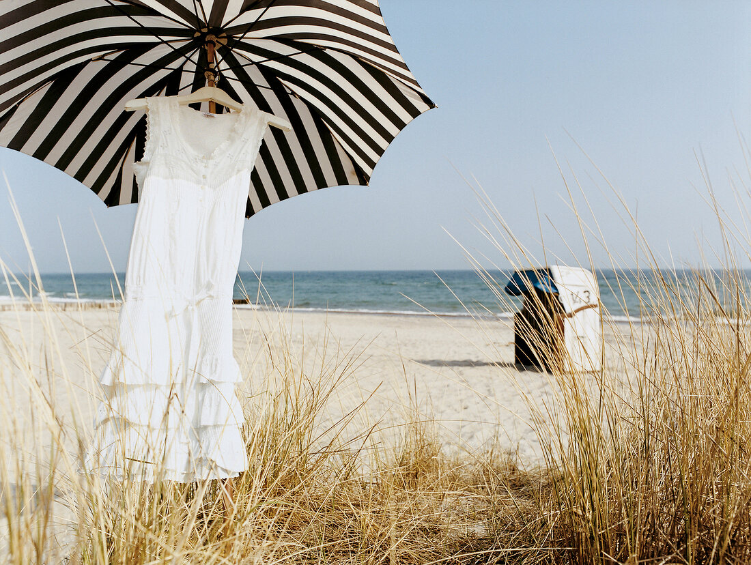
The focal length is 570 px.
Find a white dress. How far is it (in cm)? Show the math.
Location: (181, 303)
Endpoints: (160, 477), (203, 114)
Apparent span = sqrt((203 - 160)^2 + (477 - 114)^2) = 366 px
Real span ≈ 88.9 cm
Distance = focal length * real span / apparent span = 570 * 88.9 / 366 = 138.5 cm
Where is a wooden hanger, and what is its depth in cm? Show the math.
Location: (209, 97)
Endpoints: (125, 103), (291, 125)
Apparent span = sqrt((291 - 125)^2 + (125 - 103)^2) = 167 px
Real span ≈ 43.6 cm
Distance = focal length * real span / apparent span = 570 * 43.6 / 167 = 148.8 cm
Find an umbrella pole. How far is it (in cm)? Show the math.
Location: (211, 69)
Endpoints: (209, 35), (212, 113)
Apparent span = sqrt((212 - 209)^2 + (113 - 35)^2) = 78 px
Real span ≈ 21.4 cm
Distance = focal length * real span / apparent span = 570 * 21.4 / 78 = 156.4 cm
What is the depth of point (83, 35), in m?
1.634
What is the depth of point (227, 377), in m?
1.372
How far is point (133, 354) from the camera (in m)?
1.328
